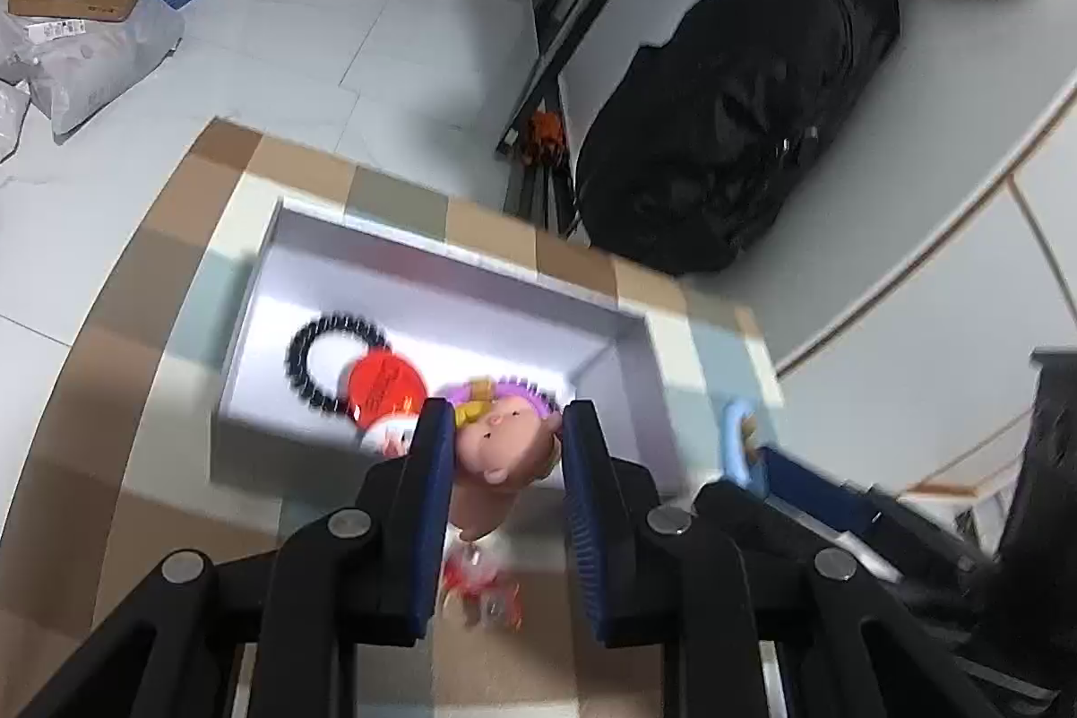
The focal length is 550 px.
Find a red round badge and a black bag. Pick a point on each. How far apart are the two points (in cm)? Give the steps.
Red round badge: at (383, 385), depth ≈ 23.3 cm
Black bag: at (717, 118), depth ≈ 49.6 cm
Offset in the image plane ≈ 33.2 cm
Depth offset = 49.6 - 23.3 = 26.3 cm
Straight-line distance = sqrt(offset in the image plane^2 + depth offset^2) = sqrt(33.2^2 + 26.3^2) = 42.4 cm
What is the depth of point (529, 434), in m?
0.115
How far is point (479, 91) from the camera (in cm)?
139.5
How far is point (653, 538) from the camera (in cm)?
7.1
